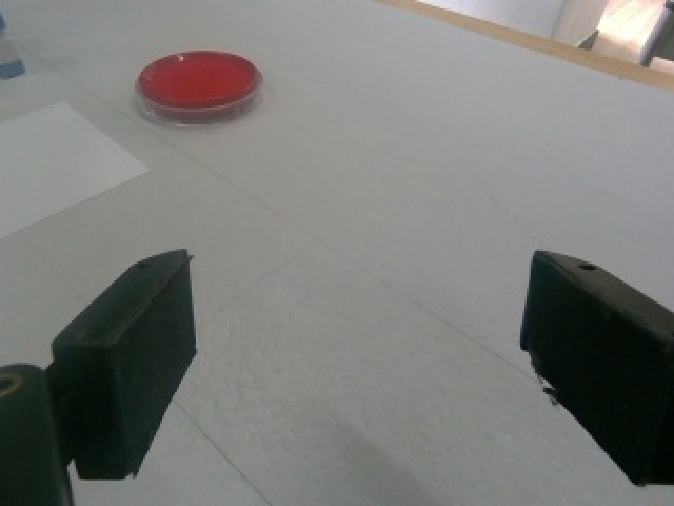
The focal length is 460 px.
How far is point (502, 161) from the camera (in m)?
0.261
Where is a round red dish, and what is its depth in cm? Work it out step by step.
Pixel: (199, 85)
Edges: (137, 85), (258, 85)
Size in the image = 258 - 137 = 121 px
True size ≈ 7.4 cm
Distance from the camera = focal length * true size / size in the image = 460 * 7.4 / 121 = 28.1 cm
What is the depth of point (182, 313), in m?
0.090
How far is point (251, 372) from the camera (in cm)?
16.2
